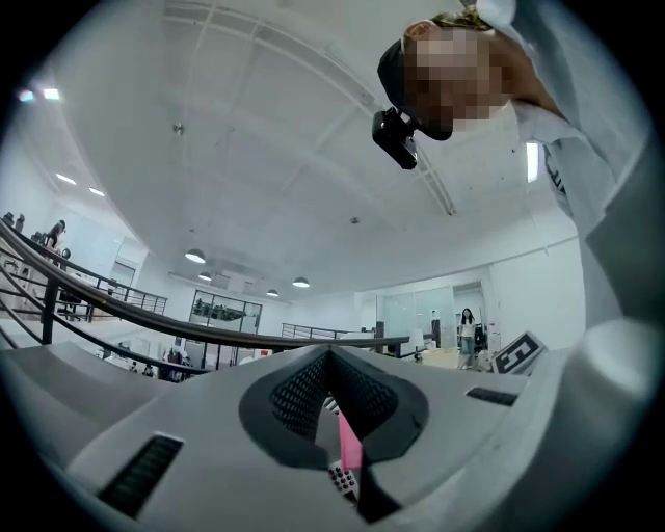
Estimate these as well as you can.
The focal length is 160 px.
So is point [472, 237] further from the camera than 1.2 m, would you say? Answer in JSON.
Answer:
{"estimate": true}
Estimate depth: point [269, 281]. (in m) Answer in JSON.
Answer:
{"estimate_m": 6.46}
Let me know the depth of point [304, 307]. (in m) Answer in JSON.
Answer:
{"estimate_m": 6.20}
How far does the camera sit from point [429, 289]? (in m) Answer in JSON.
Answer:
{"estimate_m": 4.55}
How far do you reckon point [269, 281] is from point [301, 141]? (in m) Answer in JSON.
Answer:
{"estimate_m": 5.60}
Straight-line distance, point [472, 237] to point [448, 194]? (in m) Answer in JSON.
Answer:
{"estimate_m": 0.97}
